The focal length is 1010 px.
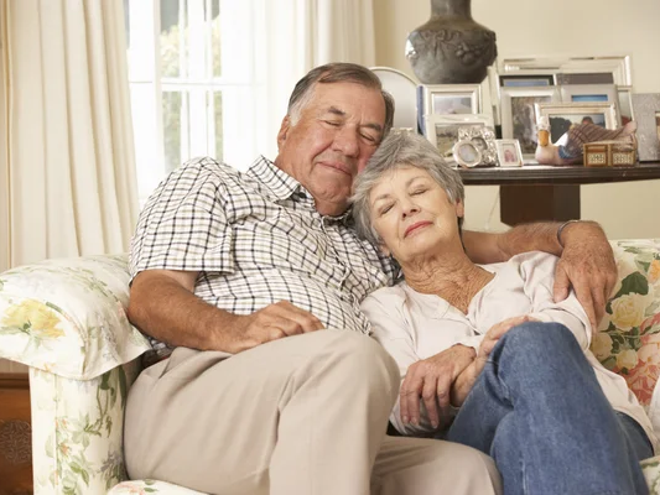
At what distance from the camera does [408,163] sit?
2.02 m

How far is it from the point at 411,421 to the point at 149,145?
7.93ft

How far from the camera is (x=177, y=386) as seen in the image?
1575 millimetres

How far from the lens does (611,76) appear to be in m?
3.25

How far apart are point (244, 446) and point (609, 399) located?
0.69 metres

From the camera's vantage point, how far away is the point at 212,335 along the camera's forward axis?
163 centimetres

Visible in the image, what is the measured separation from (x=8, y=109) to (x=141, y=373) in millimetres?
1651

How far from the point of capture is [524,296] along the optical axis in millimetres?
1939

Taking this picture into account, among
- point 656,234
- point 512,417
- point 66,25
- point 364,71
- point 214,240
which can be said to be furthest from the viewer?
point 656,234

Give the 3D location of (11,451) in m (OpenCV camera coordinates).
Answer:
(-0.75, 0.48, 2.38)

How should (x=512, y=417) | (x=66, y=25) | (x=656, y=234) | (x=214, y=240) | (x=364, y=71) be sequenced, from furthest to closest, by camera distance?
(x=656, y=234) > (x=66, y=25) > (x=364, y=71) > (x=214, y=240) > (x=512, y=417)

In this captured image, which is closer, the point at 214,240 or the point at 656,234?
the point at 214,240

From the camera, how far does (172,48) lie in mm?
3953

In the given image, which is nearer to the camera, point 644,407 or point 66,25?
point 644,407

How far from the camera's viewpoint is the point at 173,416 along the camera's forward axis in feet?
5.09

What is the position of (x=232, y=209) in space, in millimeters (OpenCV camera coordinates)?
(-190, -73, 1955)

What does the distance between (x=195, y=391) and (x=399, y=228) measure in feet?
1.99

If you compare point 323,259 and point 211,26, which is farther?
point 211,26

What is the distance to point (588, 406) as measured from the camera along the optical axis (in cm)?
139

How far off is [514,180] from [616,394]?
98 cm

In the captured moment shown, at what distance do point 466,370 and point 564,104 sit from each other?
1567 millimetres

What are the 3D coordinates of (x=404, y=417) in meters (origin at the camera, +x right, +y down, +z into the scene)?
(0.13, 0.29, 1.72)

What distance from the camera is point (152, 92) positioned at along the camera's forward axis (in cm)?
385
